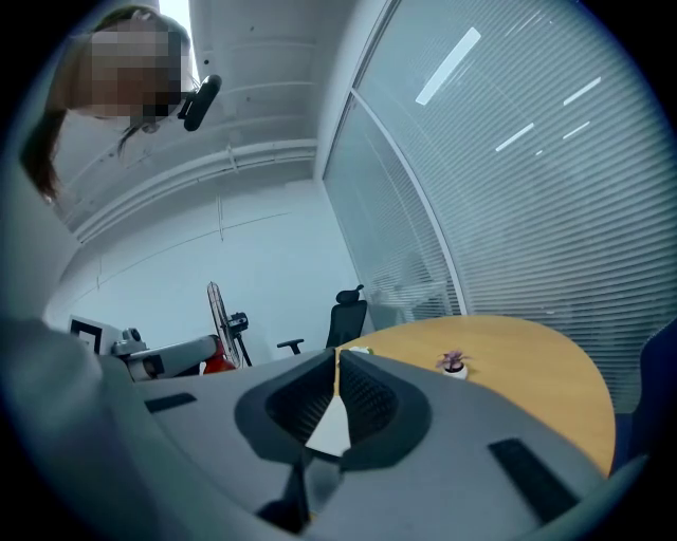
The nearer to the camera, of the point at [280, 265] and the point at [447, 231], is the point at [447, 231].
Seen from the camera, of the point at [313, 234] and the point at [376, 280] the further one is the point at [313, 234].
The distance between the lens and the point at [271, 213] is 1.8 m.
